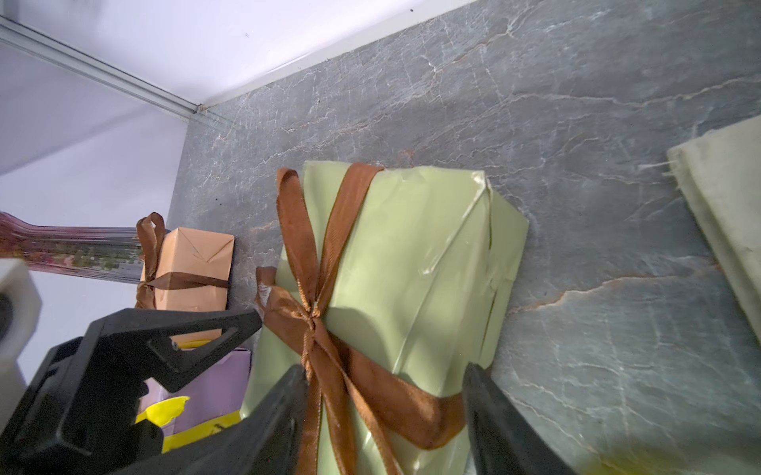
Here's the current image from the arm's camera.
What left-right and up-down translation of the end effector aligns it with the brown ribbon seen at (392, 404), leaving depth alone? I need it in centimetres. Answer in JSON. Use signs: + is right and up.
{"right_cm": 0.3, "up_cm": -1.6}
